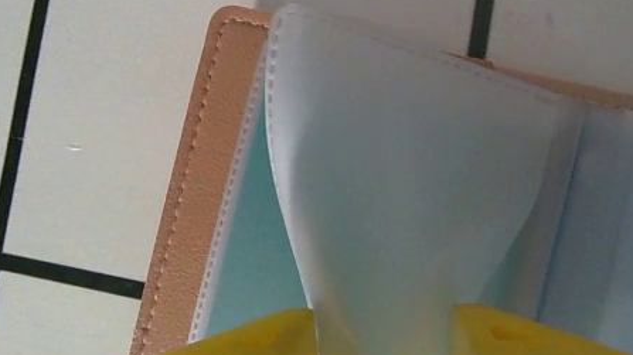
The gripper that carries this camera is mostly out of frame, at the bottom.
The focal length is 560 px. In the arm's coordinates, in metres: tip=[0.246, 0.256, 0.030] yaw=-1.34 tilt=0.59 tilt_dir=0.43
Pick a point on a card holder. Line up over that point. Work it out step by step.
Card holder: at (180, 211)
Going straight down, the gripper lands at: (389, 321)
Gap right in the picture ~ -0.044 m
Gap up in the picture ~ 0.022 m
Picture right, in the arm's axes = (cos(yaw), sin(yaw)) = (cos(-1.34), sin(-1.34)) = (0.229, -0.973)
Picture up, in the arm's axes = (-sin(yaw), cos(yaw)) = (0.973, 0.229)
Move = gap right * picture right + gap up * picture up = -0.044 * (0.229, -0.973) + 0.022 * (0.973, 0.229) = (0.011, 0.048) m
Goal = tip + move = (0.246, 0.256) + (0.011, 0.048) = (0.257, 0.304) m
Distance to move = sqrt(0.011**2 + 0.048**2) = 0.049 m
Lined up before the move (within 0.02 m)? 0.049 >= 0.02, so no
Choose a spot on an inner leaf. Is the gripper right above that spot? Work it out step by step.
Inner leaf: at (398, 183)
Going straight down, the gripper lands at: (389, 321)
Gap right in the picture ~ 0.002 m
Gap up in the picture ~ 0.026 m
Picture right, in the arm's axes = (cos(yaw), sin(yaw)) = (cos(-1.34), sin(-1.34)) = (0.229, -0.973)
Picture up, in the arm's axes = (-sin(yaw), cos(yaw)) = (0.973, 0.229)
Move = gap right * picture right + gap up * picture up = 0.002 * (0.229, -0.973) + 0.026 * (0.973, 0.229) = (0.026, 0.004) m
Goal = tip + move = (0.246, 0.256) + (0.026, 0.004) = (0.272, 0.260) m
Distance to move = sqrt(0.026**2 + 0.004**2) = 0.026 m
Lined up (within 0.02 m)? 0.026 >= 0.02, so no
